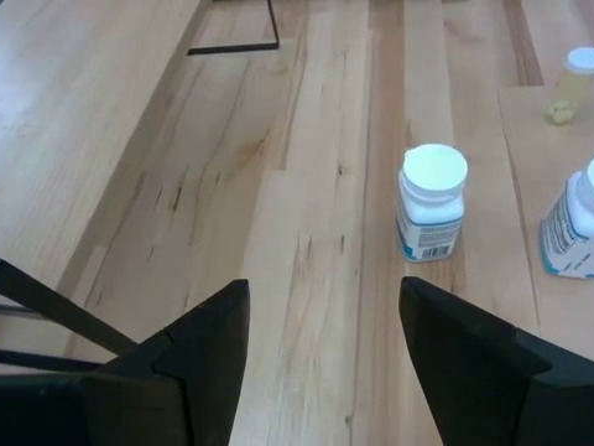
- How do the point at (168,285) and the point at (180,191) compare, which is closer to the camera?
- the point at (168,285)
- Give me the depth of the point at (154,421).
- 4.9 centimetres
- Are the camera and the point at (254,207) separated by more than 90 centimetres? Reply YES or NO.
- NO
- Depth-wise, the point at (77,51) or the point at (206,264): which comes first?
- the point at (77,51)
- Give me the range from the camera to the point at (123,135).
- 21.9 centimetres
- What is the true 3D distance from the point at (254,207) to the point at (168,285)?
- 10.0 centimetres
